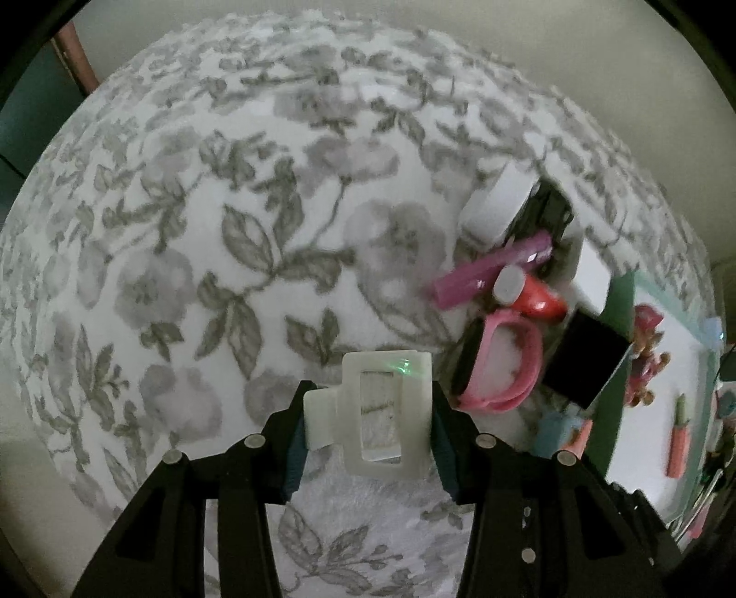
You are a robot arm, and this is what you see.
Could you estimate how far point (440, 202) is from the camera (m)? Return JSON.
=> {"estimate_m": 0.167}
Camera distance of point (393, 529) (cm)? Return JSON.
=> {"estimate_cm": 12.7}
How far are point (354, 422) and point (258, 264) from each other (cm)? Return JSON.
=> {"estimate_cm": 10.1}
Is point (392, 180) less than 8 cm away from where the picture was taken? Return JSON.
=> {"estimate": false}
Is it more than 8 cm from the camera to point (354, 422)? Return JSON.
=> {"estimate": true}
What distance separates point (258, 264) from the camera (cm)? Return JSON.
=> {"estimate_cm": 15.0}
